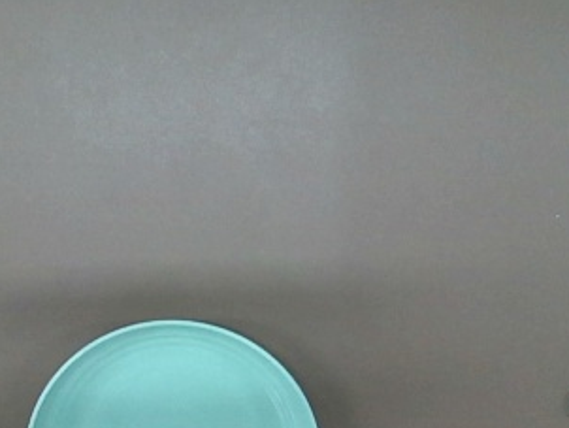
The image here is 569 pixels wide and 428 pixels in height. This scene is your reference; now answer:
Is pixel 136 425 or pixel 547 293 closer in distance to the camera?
pixel 136 425

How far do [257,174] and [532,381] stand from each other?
24.0 cm

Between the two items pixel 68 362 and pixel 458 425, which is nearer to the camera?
pixel 68 362

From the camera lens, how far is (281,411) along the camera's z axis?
0.489 m

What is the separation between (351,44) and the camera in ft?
1.617

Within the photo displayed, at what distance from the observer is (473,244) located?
1.670 feet

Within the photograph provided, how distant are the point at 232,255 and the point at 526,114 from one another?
215 millimetres

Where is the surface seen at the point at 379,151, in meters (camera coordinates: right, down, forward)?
(0.061, -0.040, 0.498)

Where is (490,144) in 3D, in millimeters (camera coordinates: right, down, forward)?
(135, -44, 507)

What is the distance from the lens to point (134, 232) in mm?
481

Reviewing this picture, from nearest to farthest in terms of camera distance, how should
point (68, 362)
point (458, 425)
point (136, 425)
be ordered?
point (68, 362)
point (136, 425)
point (458, 425)

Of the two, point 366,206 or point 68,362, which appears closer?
point 68,362

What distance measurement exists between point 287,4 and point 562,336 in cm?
29.2

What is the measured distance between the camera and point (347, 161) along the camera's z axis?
496 millimetres

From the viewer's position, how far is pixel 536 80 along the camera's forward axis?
50.9 cm

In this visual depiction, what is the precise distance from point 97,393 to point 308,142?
219 mm

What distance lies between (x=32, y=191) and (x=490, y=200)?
30.5 centimetres

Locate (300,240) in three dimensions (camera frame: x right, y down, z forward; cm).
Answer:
(1.0, 1.9, 49.5)

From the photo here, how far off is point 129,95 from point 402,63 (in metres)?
0.178

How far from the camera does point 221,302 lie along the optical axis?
49.0cm

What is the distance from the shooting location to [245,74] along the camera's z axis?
0.485 m

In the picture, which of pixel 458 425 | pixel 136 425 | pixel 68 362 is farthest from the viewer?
pixel 458 425

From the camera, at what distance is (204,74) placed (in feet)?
1.582
